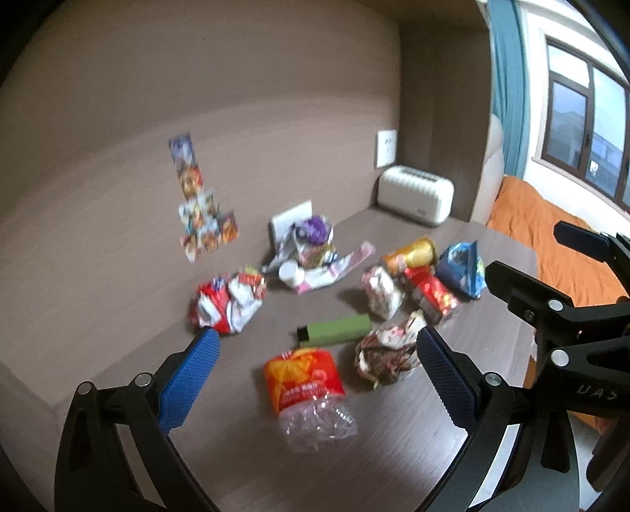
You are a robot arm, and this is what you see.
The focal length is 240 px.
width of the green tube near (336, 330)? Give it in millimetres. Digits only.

30

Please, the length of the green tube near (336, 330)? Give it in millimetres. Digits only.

94

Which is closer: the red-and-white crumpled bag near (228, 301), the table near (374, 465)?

table

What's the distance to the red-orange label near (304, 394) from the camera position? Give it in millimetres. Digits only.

196

